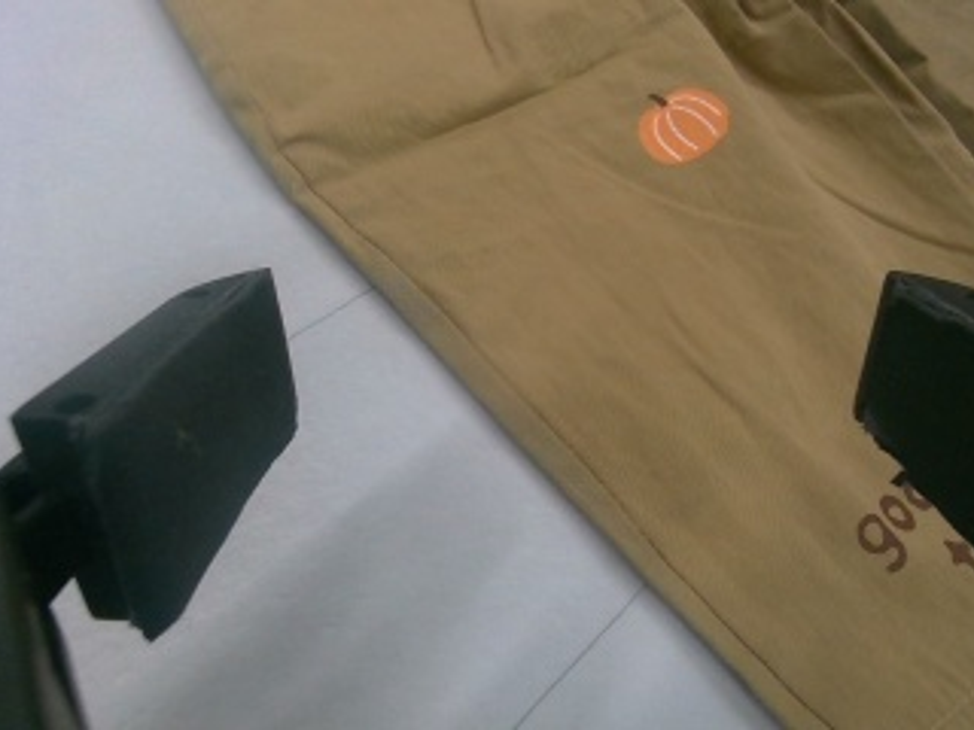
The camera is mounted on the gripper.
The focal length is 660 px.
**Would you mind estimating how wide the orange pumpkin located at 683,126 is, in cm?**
2.6

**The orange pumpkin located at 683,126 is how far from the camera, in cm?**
19.2

